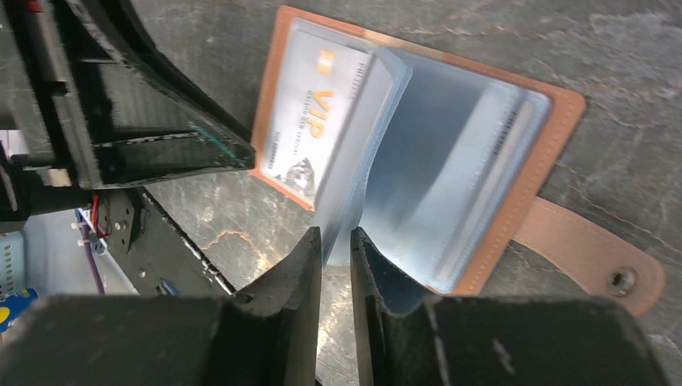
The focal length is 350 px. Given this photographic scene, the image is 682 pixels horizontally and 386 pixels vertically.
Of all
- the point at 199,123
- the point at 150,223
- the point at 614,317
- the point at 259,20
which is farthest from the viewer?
the point at 150,223

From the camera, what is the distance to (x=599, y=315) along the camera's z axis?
3.3cm

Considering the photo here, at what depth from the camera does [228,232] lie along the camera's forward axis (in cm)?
26.9

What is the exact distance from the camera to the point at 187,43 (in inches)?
10.16

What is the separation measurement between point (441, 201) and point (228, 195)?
0.165 meters

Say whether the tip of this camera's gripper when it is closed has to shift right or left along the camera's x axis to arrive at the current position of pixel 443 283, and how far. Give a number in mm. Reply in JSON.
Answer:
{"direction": "right", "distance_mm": 52}

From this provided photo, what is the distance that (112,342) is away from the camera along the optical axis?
32 mm

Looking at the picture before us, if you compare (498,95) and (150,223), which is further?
(150,223)

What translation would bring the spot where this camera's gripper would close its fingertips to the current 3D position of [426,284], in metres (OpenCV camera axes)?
(0.045, 0.028, 0.022)

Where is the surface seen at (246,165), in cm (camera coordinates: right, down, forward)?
(-5.5, -1.7, 20.5)

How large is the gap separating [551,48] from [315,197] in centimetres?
13.0

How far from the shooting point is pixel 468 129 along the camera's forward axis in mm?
149

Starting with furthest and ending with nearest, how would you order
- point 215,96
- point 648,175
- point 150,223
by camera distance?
point 150,223 > point 215,96 > point 648,175

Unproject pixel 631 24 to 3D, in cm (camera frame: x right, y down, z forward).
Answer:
(9.9, -5.8, 11.7)

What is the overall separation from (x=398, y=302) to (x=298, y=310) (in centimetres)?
2.1

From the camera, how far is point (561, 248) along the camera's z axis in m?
0.140

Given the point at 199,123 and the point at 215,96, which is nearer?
the point at 199,123

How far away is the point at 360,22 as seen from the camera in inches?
6.86

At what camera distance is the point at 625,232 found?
0.128m

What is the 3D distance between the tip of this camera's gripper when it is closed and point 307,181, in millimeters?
58

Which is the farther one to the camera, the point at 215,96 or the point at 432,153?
the point at 215,96

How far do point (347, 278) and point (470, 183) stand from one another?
0.311ft

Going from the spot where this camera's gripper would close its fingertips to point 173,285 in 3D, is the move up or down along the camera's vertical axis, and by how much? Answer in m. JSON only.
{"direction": "down", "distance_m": 0.071}

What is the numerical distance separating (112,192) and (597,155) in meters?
0.402

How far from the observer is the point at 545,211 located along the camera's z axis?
0.141 metres

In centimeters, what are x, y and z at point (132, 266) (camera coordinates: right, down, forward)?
(-22.2, 7.8, 37.0)

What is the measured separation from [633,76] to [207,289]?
30.8 centimetres
